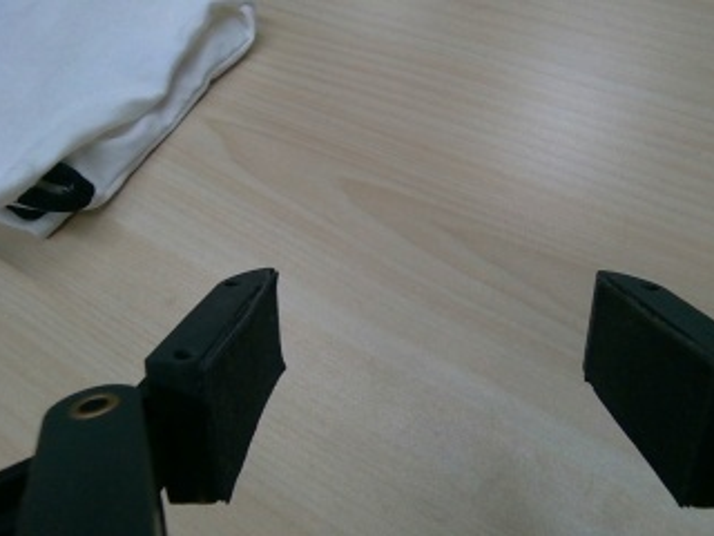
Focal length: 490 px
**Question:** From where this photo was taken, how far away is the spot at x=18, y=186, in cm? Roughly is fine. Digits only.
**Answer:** 19

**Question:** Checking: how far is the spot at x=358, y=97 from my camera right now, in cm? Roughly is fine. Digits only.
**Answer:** 25

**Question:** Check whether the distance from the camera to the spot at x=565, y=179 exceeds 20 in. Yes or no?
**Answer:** No.

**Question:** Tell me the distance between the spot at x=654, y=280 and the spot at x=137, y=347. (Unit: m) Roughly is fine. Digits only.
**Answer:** 0.19

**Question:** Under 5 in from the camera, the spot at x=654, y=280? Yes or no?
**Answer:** No.

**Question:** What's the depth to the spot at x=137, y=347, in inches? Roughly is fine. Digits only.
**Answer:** 7

